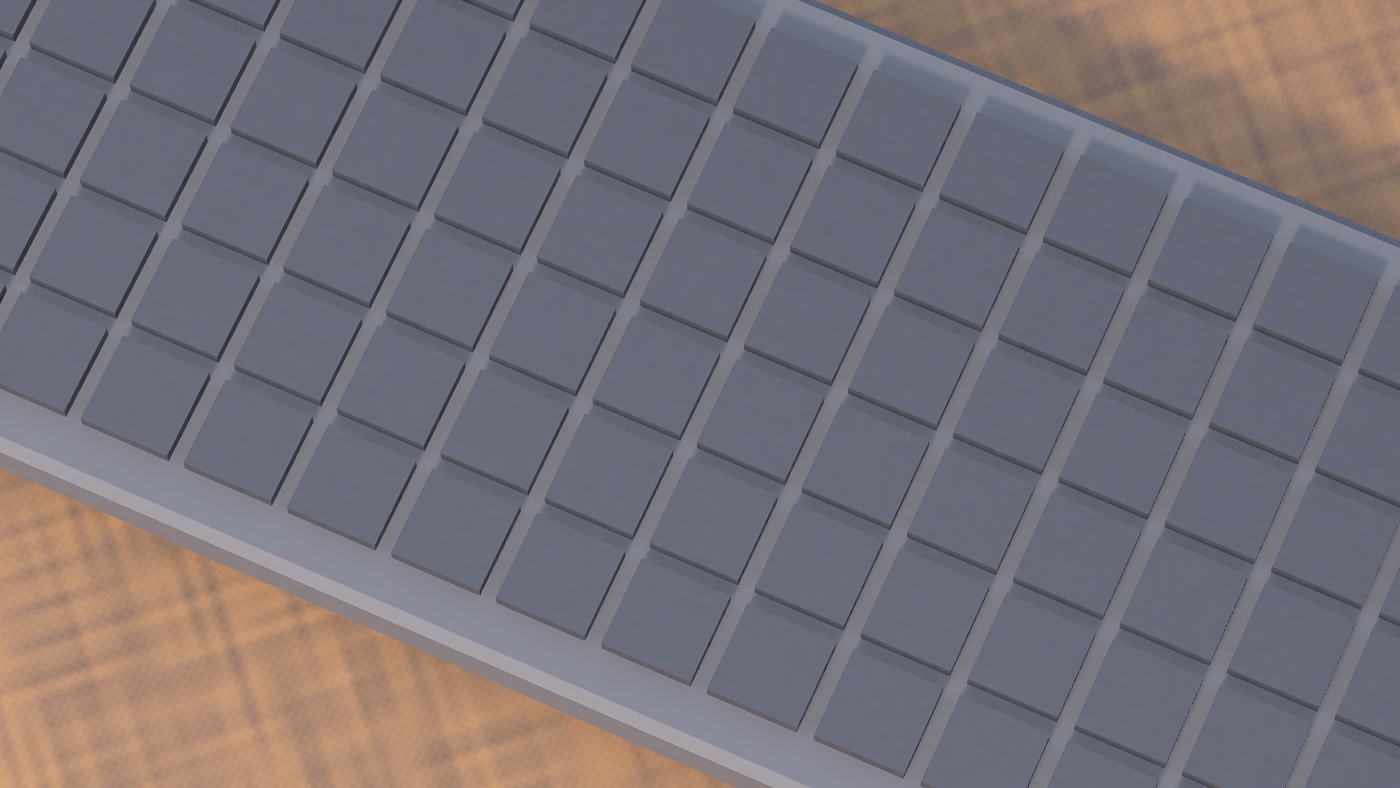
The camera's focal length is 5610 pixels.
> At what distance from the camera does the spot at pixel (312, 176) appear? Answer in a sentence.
It's 94.7 cm away.
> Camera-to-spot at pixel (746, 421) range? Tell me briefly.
Maybe 92.9 cm.
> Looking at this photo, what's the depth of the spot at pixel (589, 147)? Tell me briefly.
Approximately 94.8 cm.
